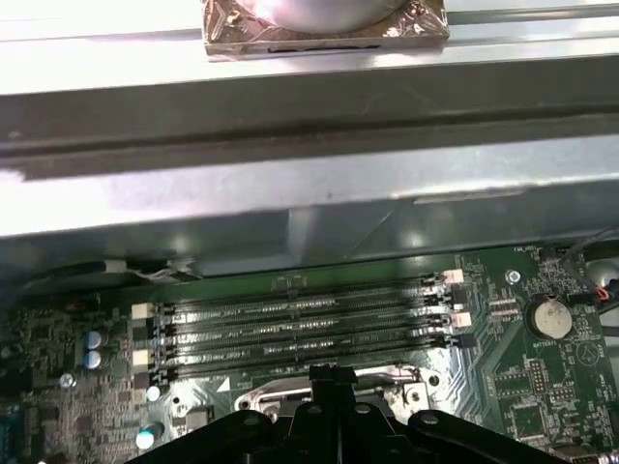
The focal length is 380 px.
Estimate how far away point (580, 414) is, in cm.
19.4
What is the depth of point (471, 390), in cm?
19.3
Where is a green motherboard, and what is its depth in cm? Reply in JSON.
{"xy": [486, 328], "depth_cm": 20.0}
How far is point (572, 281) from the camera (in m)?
0.21
